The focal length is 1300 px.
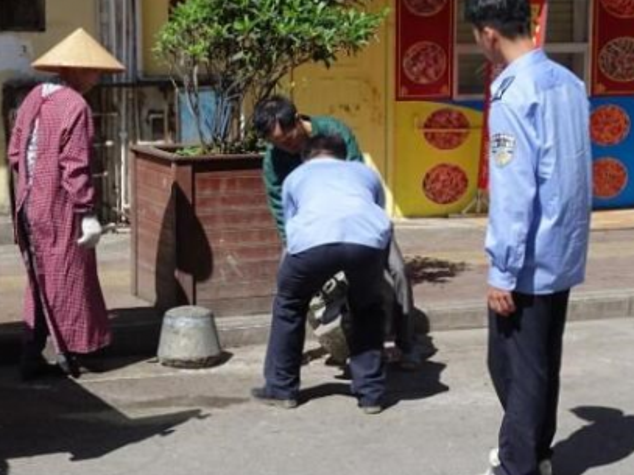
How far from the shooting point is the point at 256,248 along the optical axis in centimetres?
762

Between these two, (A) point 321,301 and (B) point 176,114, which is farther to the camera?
(B) point 176,114

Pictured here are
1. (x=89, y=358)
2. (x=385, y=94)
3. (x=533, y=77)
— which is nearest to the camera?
(x=533, y=77)

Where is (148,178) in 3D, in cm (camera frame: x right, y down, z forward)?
(-102, -36, 782)

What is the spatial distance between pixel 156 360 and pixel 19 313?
1073 millimetres

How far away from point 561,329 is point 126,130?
6.11m

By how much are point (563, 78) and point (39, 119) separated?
9.28 ft

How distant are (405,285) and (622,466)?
1.88 m

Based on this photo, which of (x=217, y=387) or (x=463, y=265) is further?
(x=463, y=265)

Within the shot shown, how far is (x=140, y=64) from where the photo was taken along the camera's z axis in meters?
10.4

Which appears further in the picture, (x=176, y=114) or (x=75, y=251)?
(x=176, y=114)

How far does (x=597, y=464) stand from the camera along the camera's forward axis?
535 centimetres

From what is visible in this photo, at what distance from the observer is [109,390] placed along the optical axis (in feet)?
21.4

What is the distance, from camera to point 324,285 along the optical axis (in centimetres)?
645

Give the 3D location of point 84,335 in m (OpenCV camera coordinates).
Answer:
(-1.16, 0.49, 6.45)

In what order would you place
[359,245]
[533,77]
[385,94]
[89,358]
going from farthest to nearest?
[385,94] > [89,358] > [359,245] > [533,77]

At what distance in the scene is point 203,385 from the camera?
663 centimetres

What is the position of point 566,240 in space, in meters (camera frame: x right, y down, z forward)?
(0.86, 0.01, 4.61)

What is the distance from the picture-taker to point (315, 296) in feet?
22.0

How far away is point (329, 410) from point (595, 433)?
1195 millimetres

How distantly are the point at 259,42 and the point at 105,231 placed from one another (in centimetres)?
355

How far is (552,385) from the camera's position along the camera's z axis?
191 inches

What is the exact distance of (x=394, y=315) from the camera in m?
6.93
